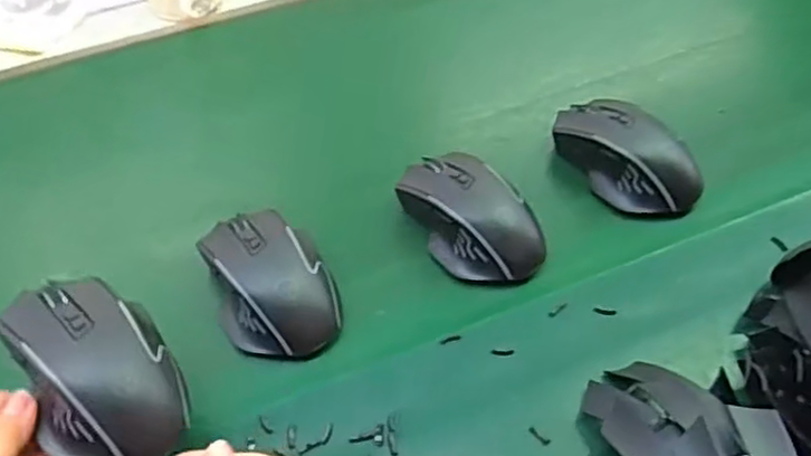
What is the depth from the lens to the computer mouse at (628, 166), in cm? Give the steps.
Edge pixels: (571, 105), (687, 214)
Real size across the view ≈ 11.4 cm
Size in pixels = √((687 − 571)² + (214 − 105)²) = 159 px
Focal length ≈ 760 px
Depth = focal length × real size / size in pixels = 760 × 11.4 / 159 = 54.5 cm
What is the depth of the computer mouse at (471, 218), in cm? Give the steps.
Edge pixels: (435, 156), (512, 284)
Real size across the view ≈ 10.1 cm
Size in pixels = √((512 − 435)² + (284 − 156)²) = 149 px
Depth = focal length × real size / size in pixels = 760 × 10.1 / 149 = 51.5 cm
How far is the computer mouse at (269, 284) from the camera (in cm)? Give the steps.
Edge pixels: (248, 213), (298, 360)
Real size across the view ≈ 9.9 cm
Size in pixels = √((298 − 248)² + (360 − 213)²) = 155 px
Depth = focal length × real size / size in pixels = 760 × 9.9 / 155 = 48.5 cm
